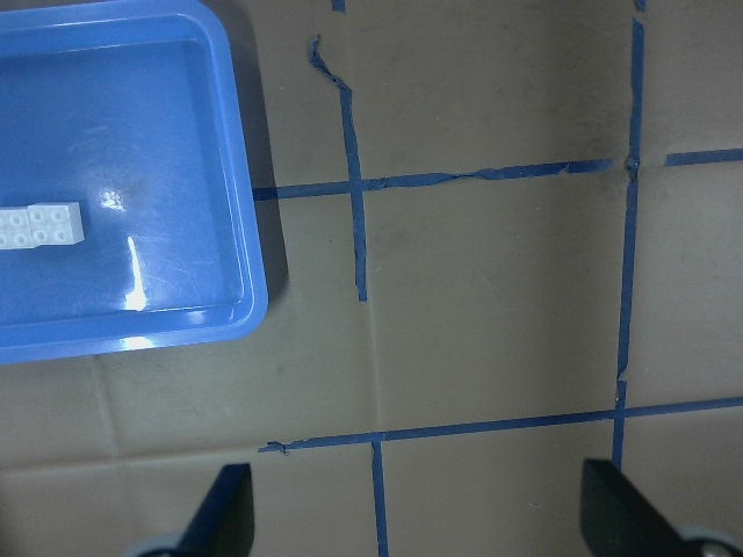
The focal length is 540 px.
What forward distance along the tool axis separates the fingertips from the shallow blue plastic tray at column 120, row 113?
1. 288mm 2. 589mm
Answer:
1
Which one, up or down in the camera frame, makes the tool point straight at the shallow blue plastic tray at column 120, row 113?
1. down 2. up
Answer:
2
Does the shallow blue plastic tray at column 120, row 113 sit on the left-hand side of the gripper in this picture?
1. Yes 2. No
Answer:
1
